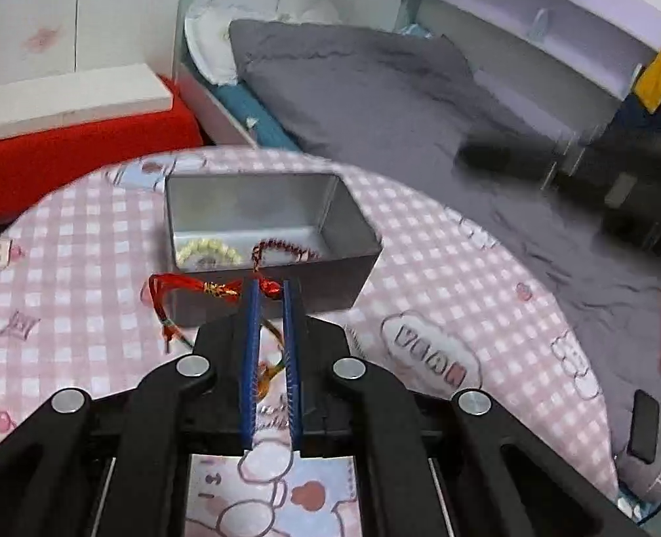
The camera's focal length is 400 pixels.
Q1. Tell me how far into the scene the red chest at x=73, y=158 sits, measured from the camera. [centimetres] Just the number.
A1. 94.7

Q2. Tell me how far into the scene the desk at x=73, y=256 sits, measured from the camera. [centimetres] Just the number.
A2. 27.4

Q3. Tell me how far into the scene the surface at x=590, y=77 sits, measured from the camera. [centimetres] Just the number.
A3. 115.6

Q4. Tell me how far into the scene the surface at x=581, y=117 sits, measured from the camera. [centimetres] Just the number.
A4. 130.9

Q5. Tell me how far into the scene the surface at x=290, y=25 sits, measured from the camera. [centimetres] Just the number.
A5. 118.5

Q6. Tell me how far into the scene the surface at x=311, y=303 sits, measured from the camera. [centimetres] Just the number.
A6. 29.8

